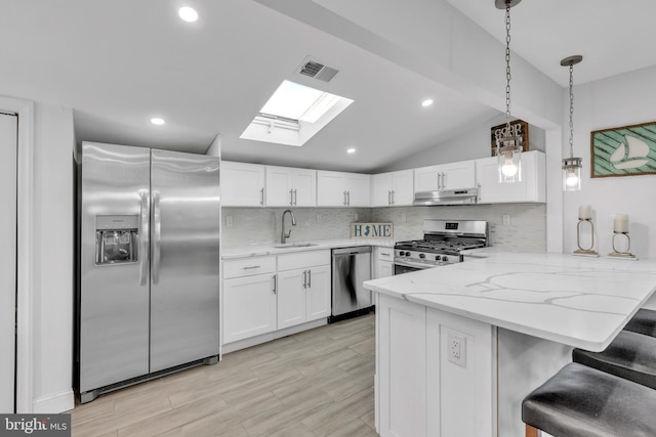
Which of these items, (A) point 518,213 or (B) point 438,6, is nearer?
(B) point 438,6

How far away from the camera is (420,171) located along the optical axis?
3965 millimetres

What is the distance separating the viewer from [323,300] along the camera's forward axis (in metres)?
3.66

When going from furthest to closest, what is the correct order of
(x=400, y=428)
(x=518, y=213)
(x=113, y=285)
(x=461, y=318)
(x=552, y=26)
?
(x=518, y=213), (x=113, y=285), (x=552, y=26), (x=400, y=428), (x=461, y=318)

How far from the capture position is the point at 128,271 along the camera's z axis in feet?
7.81

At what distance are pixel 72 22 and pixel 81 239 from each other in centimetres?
145

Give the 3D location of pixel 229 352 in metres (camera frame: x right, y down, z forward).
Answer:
(-0.98, 1.34, 3.01)

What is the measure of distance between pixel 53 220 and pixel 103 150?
0.60 meters

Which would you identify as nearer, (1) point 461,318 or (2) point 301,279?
(1) point 461,318

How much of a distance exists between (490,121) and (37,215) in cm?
436

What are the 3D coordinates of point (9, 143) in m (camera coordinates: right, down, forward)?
(-2.07, -0.49, 1.97)

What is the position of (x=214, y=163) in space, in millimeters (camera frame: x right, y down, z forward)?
(-1044, -510, 2789)

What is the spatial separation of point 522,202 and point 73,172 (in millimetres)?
4054

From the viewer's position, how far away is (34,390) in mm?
2039

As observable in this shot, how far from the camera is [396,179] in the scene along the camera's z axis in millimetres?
4285

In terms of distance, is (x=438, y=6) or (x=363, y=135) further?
(x=363, y=135)

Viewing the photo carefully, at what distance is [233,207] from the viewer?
3.59 meters

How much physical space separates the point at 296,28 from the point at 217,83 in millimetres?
715

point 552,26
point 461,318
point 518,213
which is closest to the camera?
point 461,318

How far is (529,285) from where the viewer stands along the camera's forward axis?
163 cm

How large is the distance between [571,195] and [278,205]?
10.1 feet

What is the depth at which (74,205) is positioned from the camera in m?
2.31

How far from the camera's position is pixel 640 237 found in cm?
262
